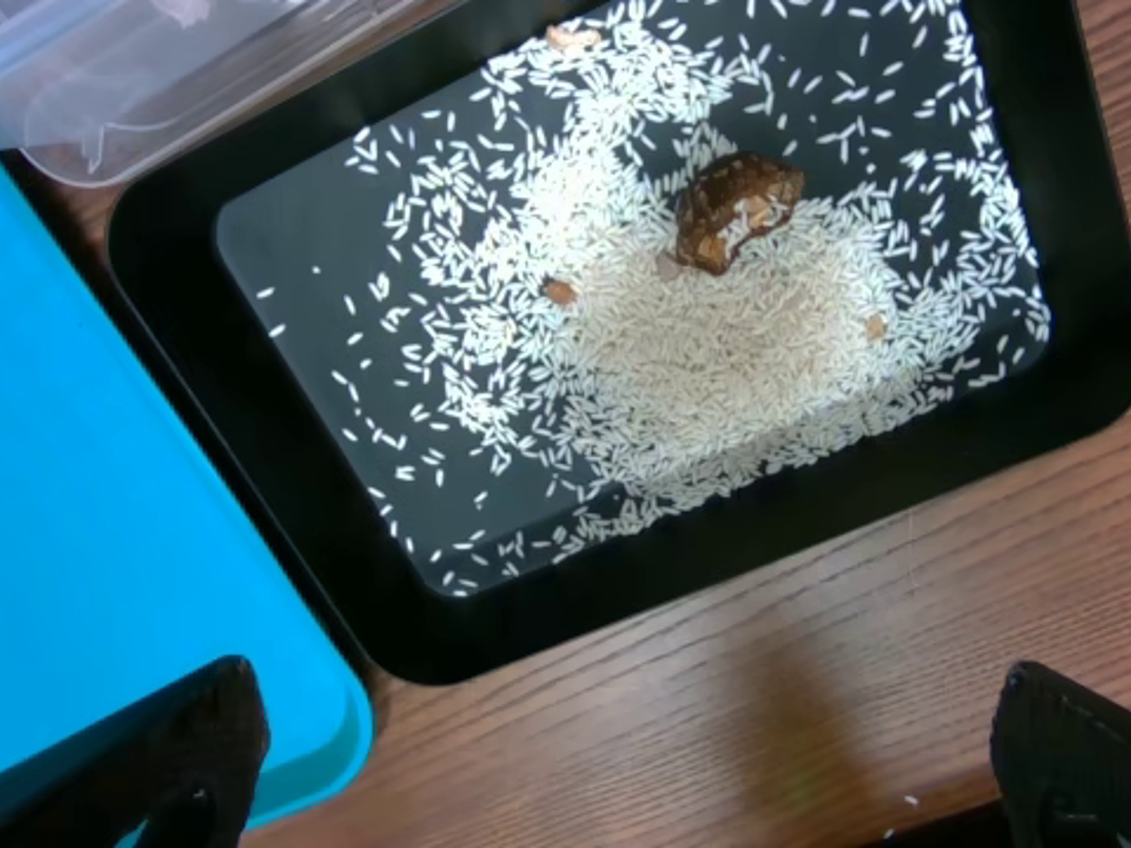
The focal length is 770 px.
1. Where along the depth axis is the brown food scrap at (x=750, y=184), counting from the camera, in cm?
The camera is 22.6 cm from the brown food scrap at (x=750, y=184).
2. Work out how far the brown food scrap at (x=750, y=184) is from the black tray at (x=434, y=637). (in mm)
Close to 195 mm.
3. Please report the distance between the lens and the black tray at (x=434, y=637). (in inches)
11.3 in or so.
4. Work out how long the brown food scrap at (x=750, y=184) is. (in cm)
I'd say 4.2 cm.
